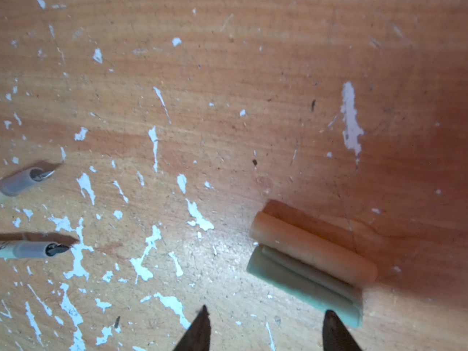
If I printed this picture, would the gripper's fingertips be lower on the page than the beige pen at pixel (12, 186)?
yes
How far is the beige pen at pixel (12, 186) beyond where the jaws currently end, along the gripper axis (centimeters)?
8.1 centimeters
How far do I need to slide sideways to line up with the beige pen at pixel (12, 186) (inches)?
6.5 inches left
